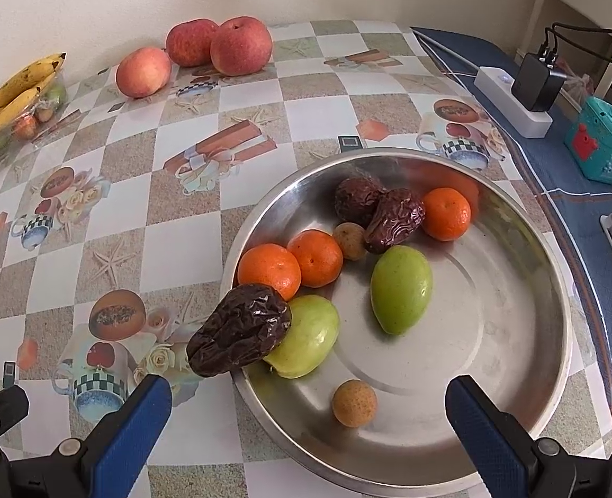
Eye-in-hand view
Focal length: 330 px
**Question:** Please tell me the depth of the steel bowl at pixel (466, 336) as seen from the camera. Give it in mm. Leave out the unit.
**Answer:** 196

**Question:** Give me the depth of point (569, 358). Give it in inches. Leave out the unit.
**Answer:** 5.9

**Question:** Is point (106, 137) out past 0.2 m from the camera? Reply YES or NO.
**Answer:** YES

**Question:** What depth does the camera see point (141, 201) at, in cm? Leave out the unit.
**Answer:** 26.1

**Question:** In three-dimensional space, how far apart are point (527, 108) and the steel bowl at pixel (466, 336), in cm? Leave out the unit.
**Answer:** 28.8

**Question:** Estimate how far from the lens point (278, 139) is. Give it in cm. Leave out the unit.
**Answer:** 28.4

